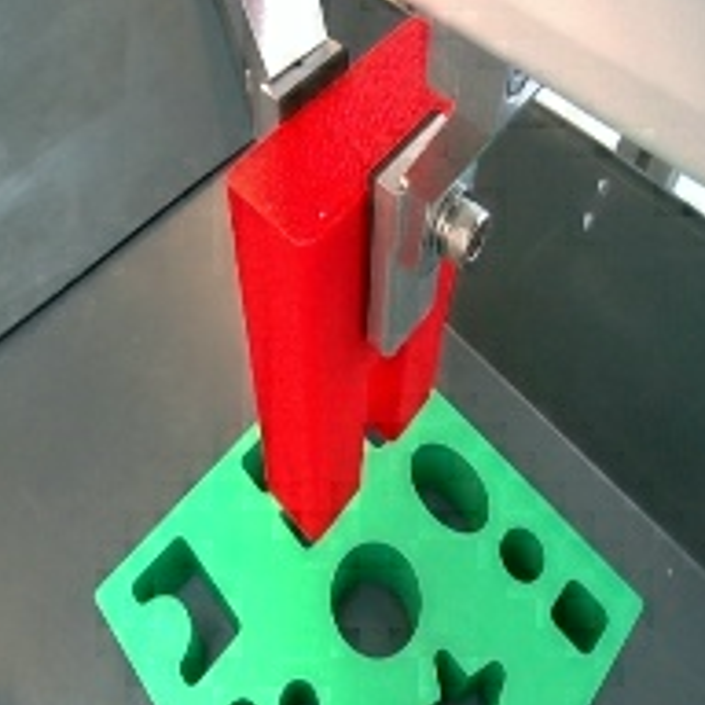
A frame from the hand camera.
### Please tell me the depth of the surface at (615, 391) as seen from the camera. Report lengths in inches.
It's about 15.6 in away.

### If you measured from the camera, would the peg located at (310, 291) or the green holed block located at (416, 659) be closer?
The peg, it seems.

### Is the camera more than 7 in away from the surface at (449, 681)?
yes

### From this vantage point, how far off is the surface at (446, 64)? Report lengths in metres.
The camera is 0.105 m from the surface at (446, 64).

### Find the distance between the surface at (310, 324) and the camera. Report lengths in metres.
Around 0.123 m.

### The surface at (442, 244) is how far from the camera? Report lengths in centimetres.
I'd say 11.6 cm.

